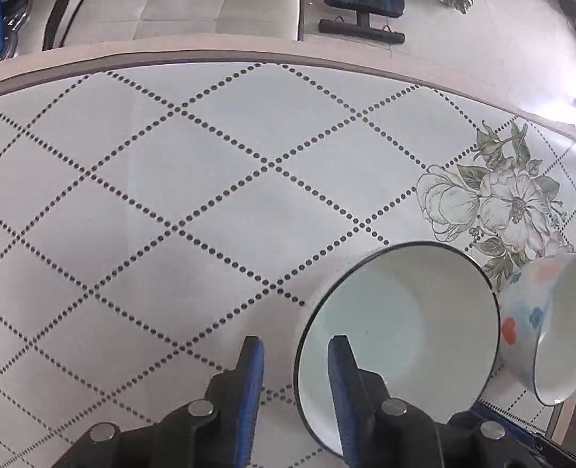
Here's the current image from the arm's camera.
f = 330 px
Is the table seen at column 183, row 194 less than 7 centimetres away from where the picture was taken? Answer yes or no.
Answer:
No
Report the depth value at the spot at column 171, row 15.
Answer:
44.1 centimetres
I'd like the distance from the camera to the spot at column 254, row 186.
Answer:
17.8 centimetres
